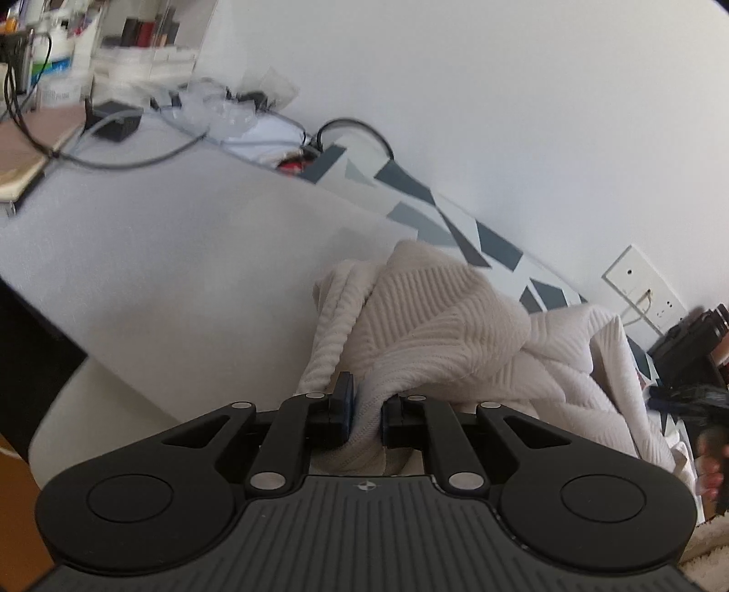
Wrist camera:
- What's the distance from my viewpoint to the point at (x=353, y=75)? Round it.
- About 47 cm.
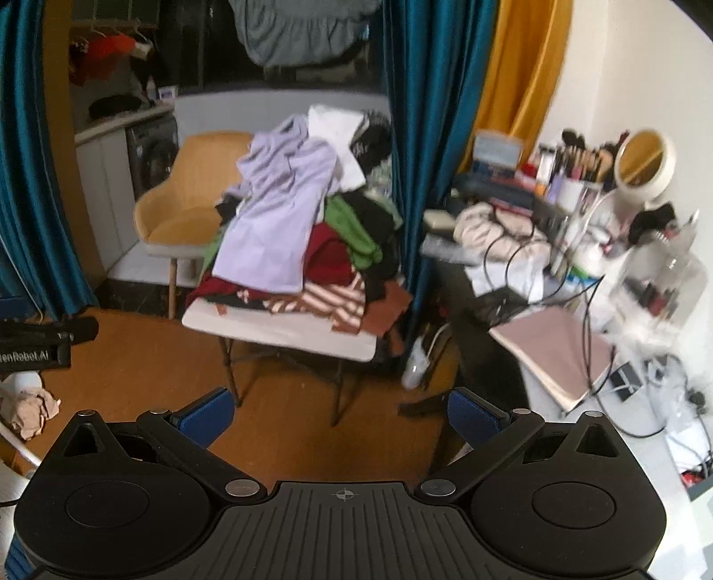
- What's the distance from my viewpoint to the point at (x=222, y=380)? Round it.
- About 130 cm.
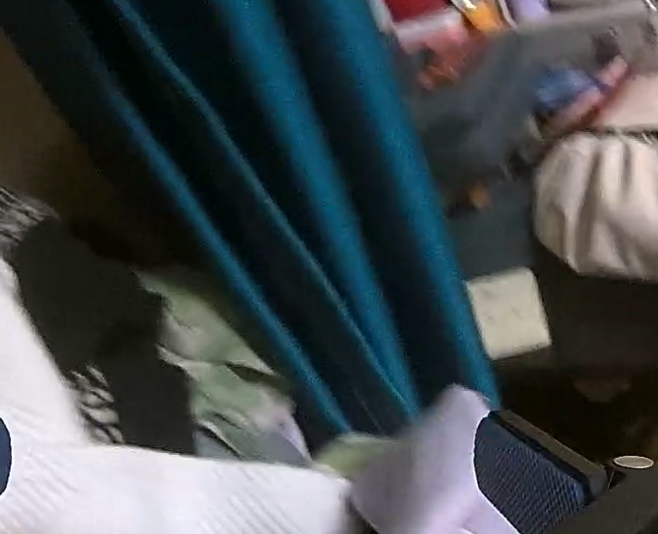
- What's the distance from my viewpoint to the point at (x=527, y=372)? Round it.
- About 55 cm.
